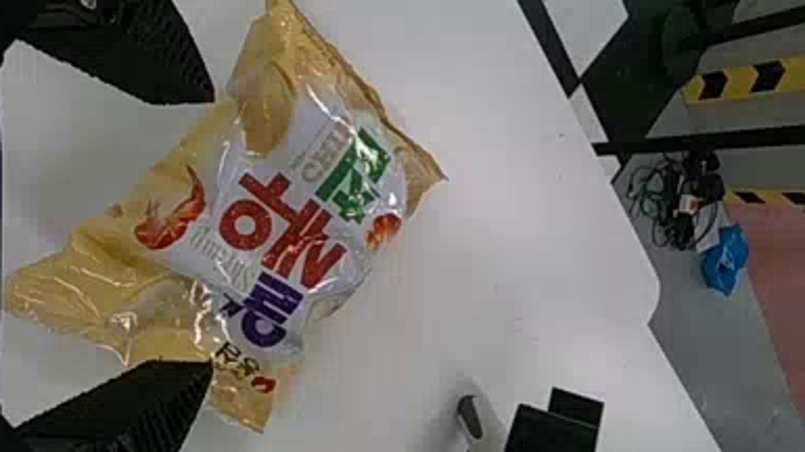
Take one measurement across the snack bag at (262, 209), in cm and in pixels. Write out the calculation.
Actual size ~ 22.6 cm
Opposite edges: (127, 363), (370, 87)
Size in the image = sqrt((370 - 127)**2 + (363 - 87)**2) = 368 px
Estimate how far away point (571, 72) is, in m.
1.631
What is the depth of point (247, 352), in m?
0.274
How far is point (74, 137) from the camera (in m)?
0.277
